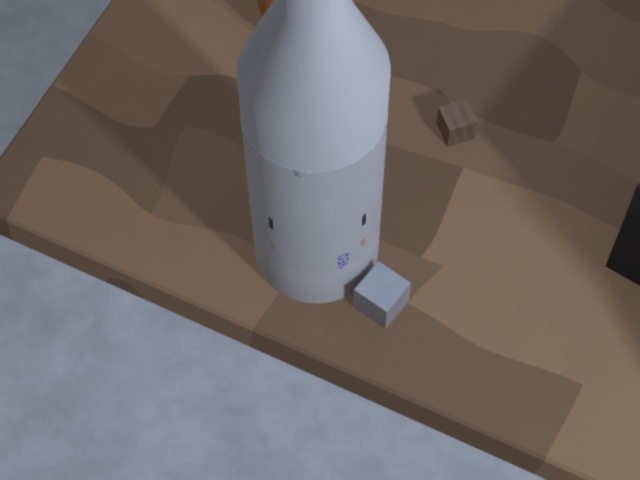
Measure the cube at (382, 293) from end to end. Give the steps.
Real size ≈ 3.1 cm
Edge pixels: (367, 315), (396, 274)
Size in pixels = √((396 − 367)² + (315 − 274)²) = 50 px
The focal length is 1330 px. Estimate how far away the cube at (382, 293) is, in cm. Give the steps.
Depth = focal length × real size ÷ size in pixels = 1330 × 3.1 ÷ 50 = 82.5 cm
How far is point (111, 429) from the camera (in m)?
1.675
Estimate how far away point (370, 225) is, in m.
0.748
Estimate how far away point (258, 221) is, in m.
0.747
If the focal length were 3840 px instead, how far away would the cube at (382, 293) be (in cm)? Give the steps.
Depth = focal length × real size ÷ size in pixels = 3840 × 3.1 ÷ 50 = 238.1 cm
